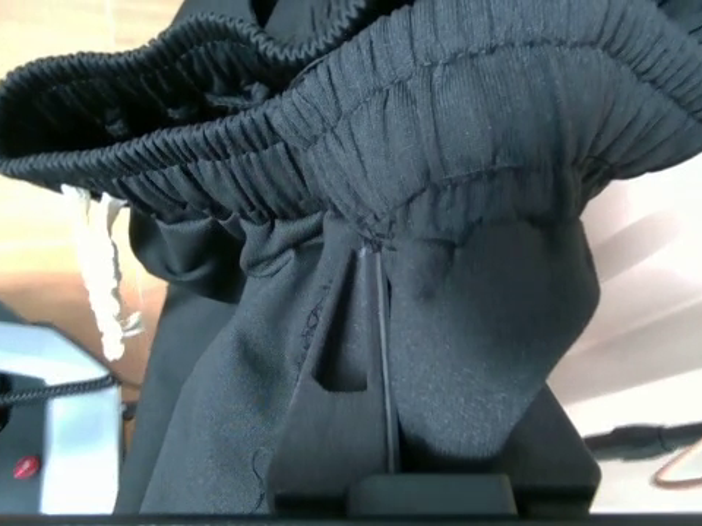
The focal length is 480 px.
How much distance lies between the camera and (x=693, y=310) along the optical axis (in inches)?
30.06

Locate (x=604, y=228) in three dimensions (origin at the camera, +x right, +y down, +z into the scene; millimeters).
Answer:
(503, -68, 900)

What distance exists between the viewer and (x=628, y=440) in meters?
0.438

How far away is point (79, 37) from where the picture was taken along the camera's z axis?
1289 mm

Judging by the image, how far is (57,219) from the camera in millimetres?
1082

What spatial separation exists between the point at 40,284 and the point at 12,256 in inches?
3.32

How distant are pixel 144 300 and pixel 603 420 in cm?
103.9

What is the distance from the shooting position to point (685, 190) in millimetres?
747

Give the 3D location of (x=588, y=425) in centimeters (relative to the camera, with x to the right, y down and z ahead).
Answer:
(52.2, 35.7, 99.5)

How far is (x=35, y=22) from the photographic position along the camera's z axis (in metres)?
1.255

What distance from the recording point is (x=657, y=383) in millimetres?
838

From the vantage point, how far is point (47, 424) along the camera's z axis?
0.755 metres

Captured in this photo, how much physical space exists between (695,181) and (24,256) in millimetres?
1310

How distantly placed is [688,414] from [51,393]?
3.547 ft

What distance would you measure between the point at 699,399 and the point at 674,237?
0.930 ft

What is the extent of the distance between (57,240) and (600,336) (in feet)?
3.944

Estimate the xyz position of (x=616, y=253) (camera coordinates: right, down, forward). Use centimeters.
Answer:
(51.8, -1.9, 88.5)

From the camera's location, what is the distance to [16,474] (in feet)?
2.350
